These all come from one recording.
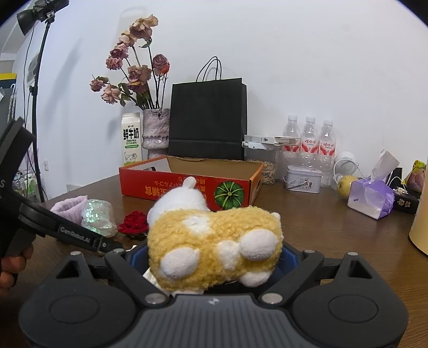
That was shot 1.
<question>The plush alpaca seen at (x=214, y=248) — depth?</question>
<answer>Around 11.0cm.</answer>
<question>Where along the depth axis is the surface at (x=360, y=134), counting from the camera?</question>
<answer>Looks like 54.3cm.</answer>
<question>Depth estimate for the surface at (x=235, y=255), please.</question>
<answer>It's 10.9cm away.</answer>
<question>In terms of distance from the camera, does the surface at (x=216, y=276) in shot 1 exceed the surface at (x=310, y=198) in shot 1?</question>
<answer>no</answer>
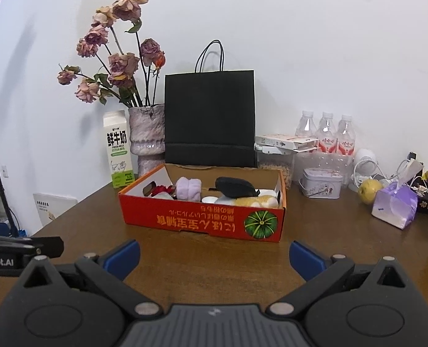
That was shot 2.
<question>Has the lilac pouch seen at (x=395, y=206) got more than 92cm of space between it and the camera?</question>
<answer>no</answer>
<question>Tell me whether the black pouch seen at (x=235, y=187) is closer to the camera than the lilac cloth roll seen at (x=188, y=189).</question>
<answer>yes</answer>
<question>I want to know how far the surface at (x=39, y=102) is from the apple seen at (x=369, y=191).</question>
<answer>Close to 137.3cm.</answer>
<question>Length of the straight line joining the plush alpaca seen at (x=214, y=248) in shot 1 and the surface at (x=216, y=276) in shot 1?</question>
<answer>Straight line: 1.6cm.</answer>
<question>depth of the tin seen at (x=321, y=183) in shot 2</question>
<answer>It's roughly 56.1cm from the lens.</answer>
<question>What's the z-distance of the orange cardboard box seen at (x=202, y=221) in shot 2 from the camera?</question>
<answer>Looks like 41.3cm.</answer>
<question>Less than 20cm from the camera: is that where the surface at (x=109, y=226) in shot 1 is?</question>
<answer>no</answer>
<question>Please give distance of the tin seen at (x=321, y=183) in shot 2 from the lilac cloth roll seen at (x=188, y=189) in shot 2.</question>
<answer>Best guess: 34.8cm.</answer>
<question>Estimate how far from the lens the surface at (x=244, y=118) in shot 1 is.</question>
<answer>Approximately 60.0cm.</answer>
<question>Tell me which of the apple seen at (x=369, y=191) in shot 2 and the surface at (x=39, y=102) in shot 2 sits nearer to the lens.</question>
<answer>Pretty sure it's the apple seen at (x=369, y=191) in shot 2.</answer>
